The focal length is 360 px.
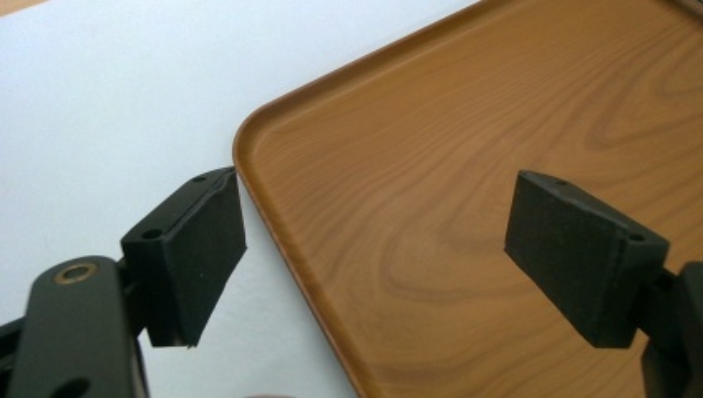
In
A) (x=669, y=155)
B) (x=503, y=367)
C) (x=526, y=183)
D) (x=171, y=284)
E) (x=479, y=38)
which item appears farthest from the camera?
(x=479, y=38)

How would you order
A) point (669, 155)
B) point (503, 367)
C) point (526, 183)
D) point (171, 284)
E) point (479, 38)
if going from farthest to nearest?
point (479, 38) > point (669, 155) > point (503, 367) > point (526, 183) > point (171, 284)

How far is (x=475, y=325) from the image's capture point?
0.164 metres

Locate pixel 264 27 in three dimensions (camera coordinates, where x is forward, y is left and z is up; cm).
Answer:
(27.3, 6.6, 13.1)

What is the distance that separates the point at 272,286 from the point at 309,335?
3.1cm

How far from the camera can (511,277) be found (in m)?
0.173

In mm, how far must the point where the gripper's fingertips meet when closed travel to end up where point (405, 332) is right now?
89

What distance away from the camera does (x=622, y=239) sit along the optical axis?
71 millimetres

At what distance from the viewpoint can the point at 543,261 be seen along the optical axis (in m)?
0.093

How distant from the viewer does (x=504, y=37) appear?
0.248 m

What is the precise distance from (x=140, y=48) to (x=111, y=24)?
0.044 meters

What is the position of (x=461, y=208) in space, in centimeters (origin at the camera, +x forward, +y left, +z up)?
(19.1, -5.8, -0.5)

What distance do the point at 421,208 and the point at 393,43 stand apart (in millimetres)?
117

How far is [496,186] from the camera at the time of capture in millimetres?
195

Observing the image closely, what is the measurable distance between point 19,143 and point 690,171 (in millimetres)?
401

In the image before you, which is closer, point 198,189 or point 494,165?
point 198,189

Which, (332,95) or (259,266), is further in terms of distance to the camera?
(332,95)

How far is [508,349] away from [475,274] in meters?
0.035

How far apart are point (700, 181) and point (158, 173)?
303 millimetres

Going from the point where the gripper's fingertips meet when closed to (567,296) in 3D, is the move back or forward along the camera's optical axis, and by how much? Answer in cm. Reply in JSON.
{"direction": "back", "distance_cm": 2.3}

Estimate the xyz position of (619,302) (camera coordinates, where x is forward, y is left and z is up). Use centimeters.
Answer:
(7.3, -5.5, -2.1)

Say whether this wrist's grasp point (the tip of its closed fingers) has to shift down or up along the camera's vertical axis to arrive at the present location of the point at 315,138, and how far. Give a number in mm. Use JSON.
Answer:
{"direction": "up", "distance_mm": 32}

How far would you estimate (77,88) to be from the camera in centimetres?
25.3

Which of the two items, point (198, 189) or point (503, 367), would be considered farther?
point (503, 367)

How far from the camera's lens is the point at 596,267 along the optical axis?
7.6 centimetres

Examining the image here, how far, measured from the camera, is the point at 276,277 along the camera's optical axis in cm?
18.2

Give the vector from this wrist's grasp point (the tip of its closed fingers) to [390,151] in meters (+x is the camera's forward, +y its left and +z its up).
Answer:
(0.102, -0.018, 0.023)
